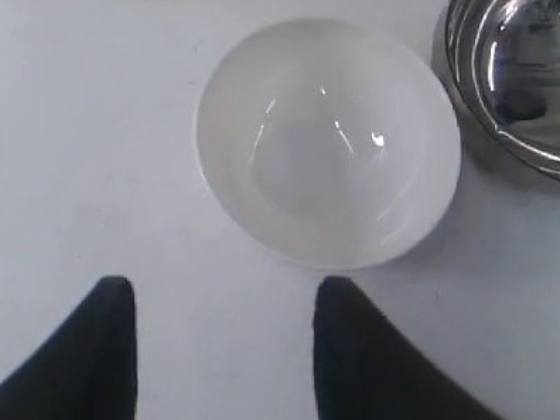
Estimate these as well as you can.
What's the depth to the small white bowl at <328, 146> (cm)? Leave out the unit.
34.3

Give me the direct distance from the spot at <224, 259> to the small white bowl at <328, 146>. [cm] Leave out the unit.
7.7

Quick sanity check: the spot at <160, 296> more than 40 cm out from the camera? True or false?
False.

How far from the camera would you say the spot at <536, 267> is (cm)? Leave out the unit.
34.6

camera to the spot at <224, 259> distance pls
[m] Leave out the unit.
0.319

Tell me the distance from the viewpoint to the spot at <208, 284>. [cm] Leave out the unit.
31.4

